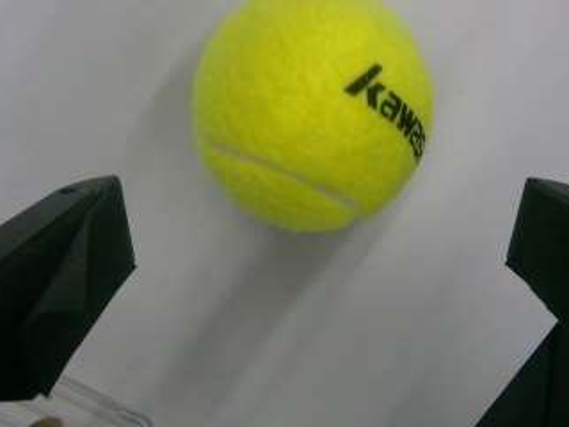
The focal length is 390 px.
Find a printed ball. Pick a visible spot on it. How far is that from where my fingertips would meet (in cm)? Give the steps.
Where the fingertips would meet: pixel (321, 197), depth: about 10.8 cm
Printed ball: pixel (313, 112), depth: about 8.3 cm
Forward = object depth - fingertip depth = 8.3 - 10.8 = -2.5 cm
Right of the fingertips: about -0.3 cm
Down from the fingertips: about -1.7 cm
Distance = sqrt(forward^2 + right^2 + down^2) = sqrt((-2.5)^2 + (-0.3)^2 + (-1.7)^2) = 3.0 cm
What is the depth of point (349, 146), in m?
0.087
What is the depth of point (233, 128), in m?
0.088
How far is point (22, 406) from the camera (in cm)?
15.1
